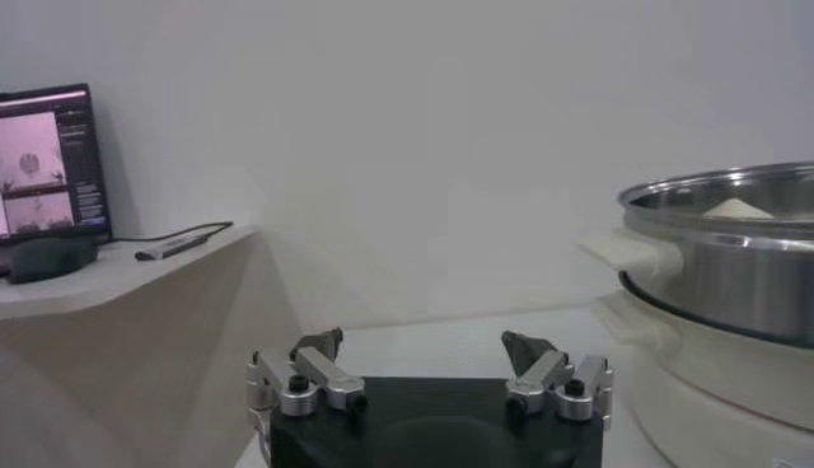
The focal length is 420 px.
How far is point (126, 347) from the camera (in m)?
0.767
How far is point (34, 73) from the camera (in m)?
0.700
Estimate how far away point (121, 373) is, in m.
0.777
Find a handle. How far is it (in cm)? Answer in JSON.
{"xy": [642, 256], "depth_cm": 30.3}
